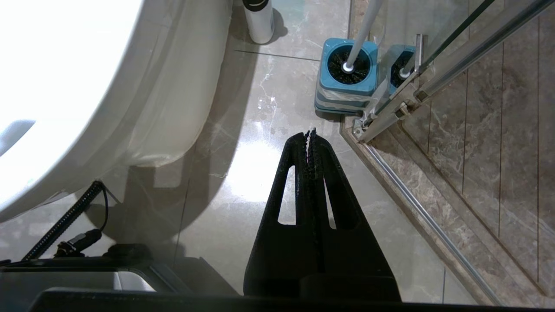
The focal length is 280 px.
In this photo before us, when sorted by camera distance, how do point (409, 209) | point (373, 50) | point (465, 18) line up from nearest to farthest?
1. point (465, 18)
2. point (373, 50)
3. point (409, 209)

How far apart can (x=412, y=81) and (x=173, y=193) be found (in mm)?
544

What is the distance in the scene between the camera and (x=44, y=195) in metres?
0.28

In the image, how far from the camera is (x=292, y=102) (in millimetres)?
678

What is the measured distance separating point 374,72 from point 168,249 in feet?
1.87

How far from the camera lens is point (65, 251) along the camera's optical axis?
18.68 inches

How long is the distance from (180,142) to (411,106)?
1.506ft

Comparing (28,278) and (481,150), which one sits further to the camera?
(481,150)

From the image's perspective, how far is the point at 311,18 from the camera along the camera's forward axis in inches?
28.01

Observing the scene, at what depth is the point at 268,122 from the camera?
0.67m

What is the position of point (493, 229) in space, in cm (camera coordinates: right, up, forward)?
(47.7, -16.1, 62.1)

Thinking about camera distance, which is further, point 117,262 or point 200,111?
point 200,111

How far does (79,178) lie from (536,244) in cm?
84.4

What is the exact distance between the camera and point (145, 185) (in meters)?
0.66

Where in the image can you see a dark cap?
(256, 4)

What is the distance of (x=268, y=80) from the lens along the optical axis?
68.5cm

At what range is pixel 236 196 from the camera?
2.119 feet

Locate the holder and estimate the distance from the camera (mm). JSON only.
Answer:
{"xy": [347, 73], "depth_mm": 514}

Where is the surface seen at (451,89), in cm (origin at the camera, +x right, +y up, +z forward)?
(40.7, 16.4, 66.1)
